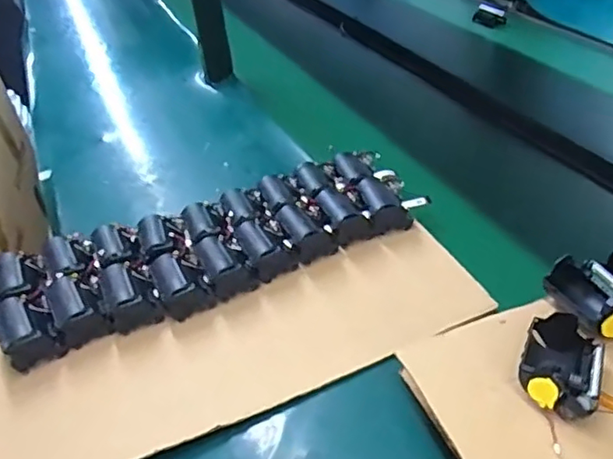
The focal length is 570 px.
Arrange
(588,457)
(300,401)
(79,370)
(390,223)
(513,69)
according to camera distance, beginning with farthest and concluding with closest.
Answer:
(513,69) > (390,223) > (79,370) > (300,401) > (588,457)

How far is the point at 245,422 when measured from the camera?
1.592 feet

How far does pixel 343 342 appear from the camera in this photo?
1.753ft

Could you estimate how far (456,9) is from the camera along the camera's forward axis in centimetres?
128.5

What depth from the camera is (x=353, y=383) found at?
0.499m

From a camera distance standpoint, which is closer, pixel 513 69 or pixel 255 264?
pixel 255 264

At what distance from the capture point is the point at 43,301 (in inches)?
22.88

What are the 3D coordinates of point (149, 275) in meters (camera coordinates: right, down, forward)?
(-0.163, 0.047, 0.603)

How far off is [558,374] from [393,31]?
1.456 meters

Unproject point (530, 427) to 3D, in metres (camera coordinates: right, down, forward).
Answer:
(0.155, 0.137, 0.386)

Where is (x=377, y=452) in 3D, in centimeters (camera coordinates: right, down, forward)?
(5.6, 17.5, 44.5)

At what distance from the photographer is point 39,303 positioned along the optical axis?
0.579 meters

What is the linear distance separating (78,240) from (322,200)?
0.900 ft

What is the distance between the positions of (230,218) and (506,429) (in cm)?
38.1

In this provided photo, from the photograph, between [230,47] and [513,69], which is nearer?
[230,47]

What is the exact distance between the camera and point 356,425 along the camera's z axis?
0.466 m

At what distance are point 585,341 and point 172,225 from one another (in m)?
0.441

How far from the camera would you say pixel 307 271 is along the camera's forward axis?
24.42 inches

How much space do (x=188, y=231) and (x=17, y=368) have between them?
0.215 meters

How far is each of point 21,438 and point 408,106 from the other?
73.9cm

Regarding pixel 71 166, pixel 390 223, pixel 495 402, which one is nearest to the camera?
pixel 495 402

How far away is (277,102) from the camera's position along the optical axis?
0.939 meters

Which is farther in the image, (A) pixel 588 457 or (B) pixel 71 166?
(B) pixel 71 166
